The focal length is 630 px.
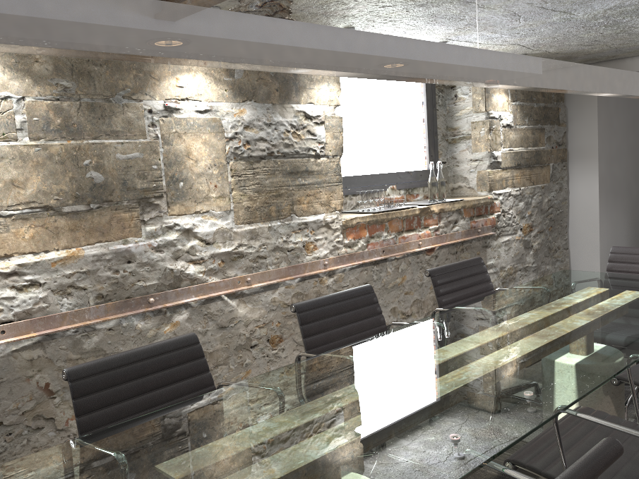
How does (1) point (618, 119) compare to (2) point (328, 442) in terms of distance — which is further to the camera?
(1) point (618, 119)

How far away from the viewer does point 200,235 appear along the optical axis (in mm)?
3120

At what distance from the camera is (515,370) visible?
6.42 feet

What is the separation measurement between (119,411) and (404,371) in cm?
90

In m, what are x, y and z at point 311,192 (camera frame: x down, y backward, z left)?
(-0.27, -3.62, 0.04)

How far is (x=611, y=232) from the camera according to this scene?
5853 millimetres

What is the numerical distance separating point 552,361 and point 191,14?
1514 mm

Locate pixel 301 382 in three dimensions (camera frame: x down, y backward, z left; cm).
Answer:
(46, -200, 6)

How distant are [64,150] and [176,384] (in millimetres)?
1186

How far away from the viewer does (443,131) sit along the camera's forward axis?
508 cm

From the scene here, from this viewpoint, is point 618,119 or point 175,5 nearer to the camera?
point 175,5

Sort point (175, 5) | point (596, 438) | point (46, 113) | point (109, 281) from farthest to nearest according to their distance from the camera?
1. point (109, 281)
2. point (46, 113)
3. point (596, 438)
4. point (175, 5)

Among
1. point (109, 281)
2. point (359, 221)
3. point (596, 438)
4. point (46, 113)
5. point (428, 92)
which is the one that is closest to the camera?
point (596, 438)

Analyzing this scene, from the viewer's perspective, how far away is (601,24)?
12.6 feet

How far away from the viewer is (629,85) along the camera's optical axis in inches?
115

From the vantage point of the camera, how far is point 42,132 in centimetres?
260

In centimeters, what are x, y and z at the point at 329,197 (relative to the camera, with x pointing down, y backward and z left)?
(-25, -373, -6)

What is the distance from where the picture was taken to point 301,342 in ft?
11.8

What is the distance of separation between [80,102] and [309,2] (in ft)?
3.70

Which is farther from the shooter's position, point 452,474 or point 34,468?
point 34,468

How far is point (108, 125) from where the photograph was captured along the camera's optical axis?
2790mm

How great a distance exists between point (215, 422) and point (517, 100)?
4273mm

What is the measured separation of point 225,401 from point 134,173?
1389 millimetres
